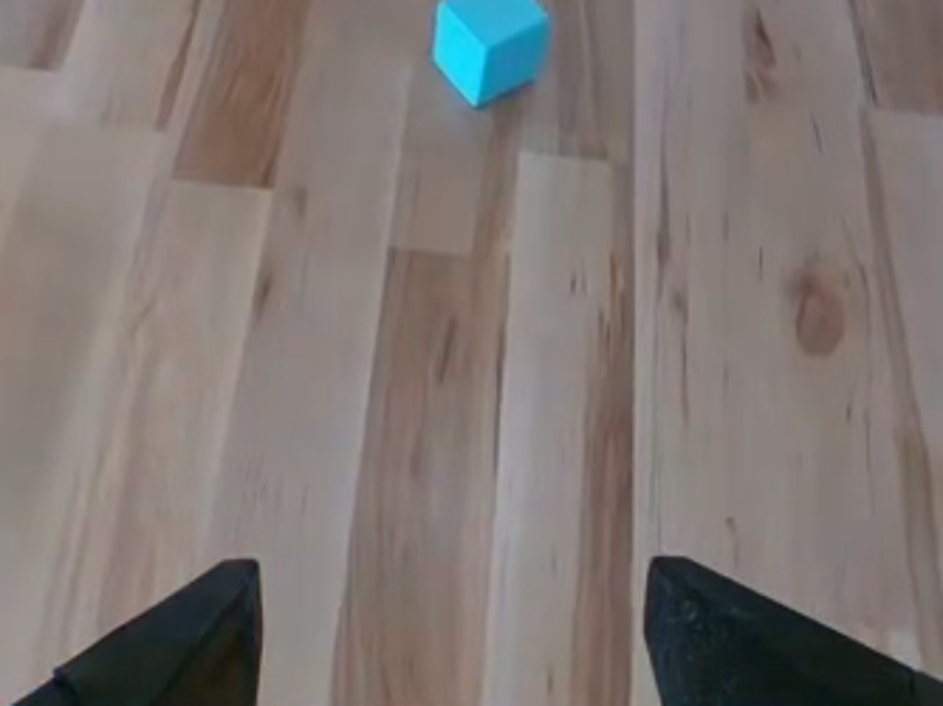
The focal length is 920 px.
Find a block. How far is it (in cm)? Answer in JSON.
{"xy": [487, 18], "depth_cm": 33.7}
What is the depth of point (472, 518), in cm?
29.1
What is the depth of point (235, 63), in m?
0.363
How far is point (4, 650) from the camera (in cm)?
26.9
